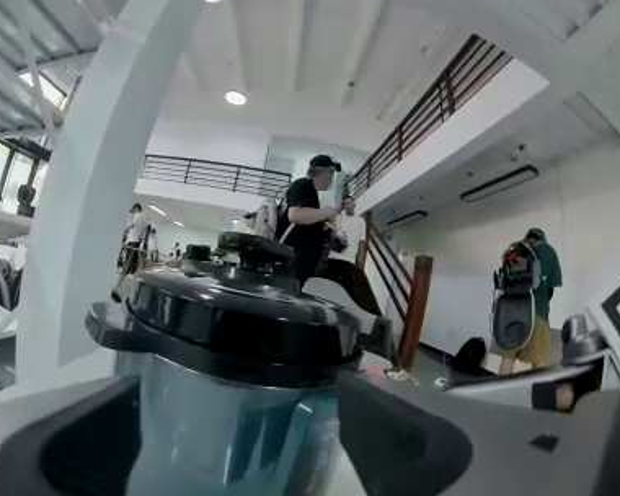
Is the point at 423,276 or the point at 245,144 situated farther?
the point at 245,144

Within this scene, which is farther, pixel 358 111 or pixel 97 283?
pixel 358 111

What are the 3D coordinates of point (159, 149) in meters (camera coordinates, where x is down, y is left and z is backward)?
(-2.845, 4.024, -5.707)

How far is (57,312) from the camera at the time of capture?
443 millimetres

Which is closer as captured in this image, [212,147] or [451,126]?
[451,126]

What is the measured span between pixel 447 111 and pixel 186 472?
3783 mm

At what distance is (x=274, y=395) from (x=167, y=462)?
0.331 ft

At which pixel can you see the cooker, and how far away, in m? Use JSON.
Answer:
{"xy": [234, 439], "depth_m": 0.126}

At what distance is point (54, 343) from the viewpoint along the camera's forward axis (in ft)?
1.41

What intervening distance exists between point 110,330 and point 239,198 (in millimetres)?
6432

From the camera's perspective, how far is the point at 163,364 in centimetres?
13.0

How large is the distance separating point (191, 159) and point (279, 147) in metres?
2.45

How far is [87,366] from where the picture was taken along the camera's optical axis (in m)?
0.31

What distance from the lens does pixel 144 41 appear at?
0.58 m

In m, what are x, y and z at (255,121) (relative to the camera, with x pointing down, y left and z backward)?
(-3.558, 1.380, -6.368)

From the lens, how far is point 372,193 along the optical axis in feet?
15.43

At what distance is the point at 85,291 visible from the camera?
1.798 ft

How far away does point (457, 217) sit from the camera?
3.86 metres
